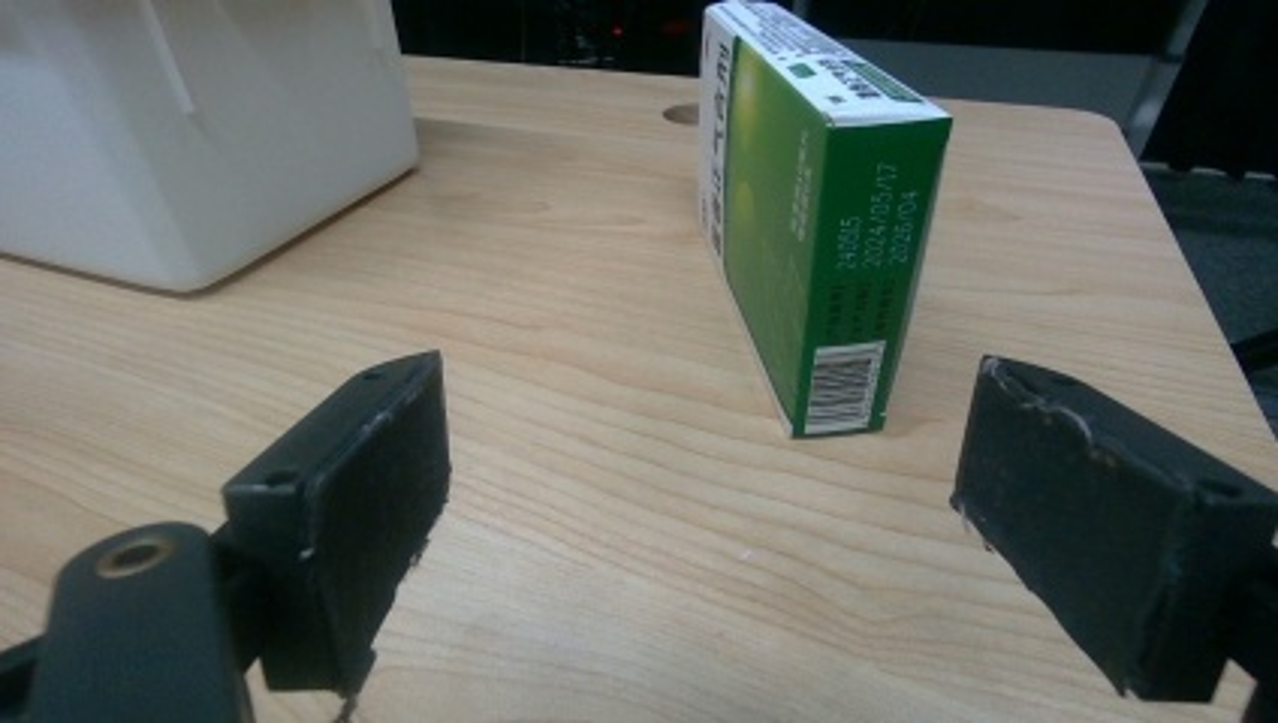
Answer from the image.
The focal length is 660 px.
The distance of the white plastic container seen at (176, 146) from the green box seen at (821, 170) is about 9.0 inches.
